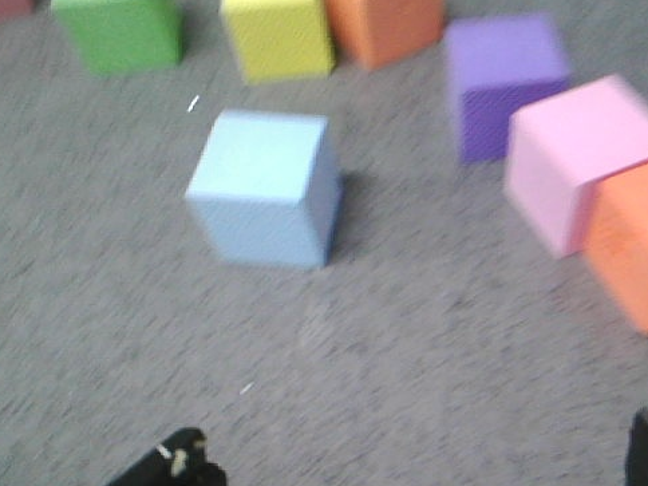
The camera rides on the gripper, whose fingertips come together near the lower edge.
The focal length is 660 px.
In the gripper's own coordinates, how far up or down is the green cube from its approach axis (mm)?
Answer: Estimate: 79 millimeters up.
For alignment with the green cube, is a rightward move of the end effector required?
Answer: No
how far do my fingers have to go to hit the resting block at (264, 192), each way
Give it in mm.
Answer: That's 75 millimeters to the left, 1 millimeter up and 225 millimeters forward.
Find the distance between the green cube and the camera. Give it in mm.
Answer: Close to 447 millimeters.
